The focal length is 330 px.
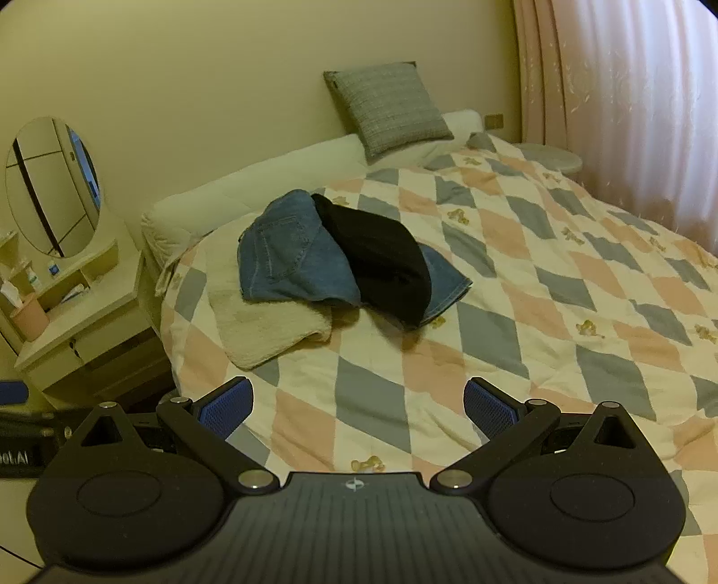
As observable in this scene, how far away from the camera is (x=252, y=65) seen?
94.3 cm

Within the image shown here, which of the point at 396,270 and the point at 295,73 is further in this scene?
the point at 295,73

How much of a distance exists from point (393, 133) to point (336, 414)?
997mm

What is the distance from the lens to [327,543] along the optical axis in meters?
0.042

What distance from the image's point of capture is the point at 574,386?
19.19 inches

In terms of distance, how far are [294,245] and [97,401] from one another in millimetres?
1277

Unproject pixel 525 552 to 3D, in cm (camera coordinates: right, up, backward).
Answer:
(2.6, -3.8, -3.6)

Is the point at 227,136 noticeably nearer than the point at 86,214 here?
Yes

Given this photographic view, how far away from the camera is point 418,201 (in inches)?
37.34

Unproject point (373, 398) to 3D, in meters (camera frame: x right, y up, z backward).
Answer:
(0.028, -0.157, -0.543)

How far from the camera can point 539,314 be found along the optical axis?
622 millimetres

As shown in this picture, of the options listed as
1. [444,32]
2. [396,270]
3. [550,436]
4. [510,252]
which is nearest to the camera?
[550,436]

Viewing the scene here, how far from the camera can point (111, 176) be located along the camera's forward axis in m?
0.885

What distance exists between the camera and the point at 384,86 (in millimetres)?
1091

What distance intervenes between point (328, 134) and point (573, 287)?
1040 millimetres

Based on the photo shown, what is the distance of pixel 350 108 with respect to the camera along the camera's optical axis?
1.104 meters

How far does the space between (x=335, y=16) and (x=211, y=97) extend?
58.4cm

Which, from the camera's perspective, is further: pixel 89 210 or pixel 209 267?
pixel 89 210

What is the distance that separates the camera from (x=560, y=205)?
90.3 cm

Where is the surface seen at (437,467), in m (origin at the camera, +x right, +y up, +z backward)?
(0.118, -0.238, -0.438)

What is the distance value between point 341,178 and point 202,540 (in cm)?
117.7

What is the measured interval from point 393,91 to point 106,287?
1250 mm

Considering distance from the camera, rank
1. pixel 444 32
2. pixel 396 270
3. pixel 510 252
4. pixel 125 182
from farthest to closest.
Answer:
pixel 444 32 → pixel 125 182 → pixel 510 252 → pixel 396 270
